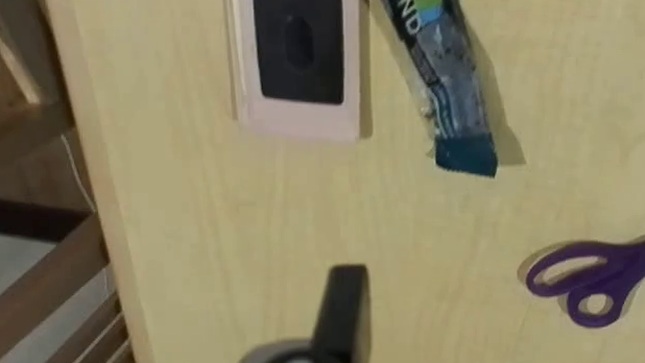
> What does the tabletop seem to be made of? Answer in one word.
wood
> Is pixel (x=478, y=189) nearer to the point the photo was taken from than pixel (x=636, y=103)?
No
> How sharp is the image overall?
somewhat blurry
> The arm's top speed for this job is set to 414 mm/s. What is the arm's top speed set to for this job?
414 mm/s
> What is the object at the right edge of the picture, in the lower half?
purple-handled scissors
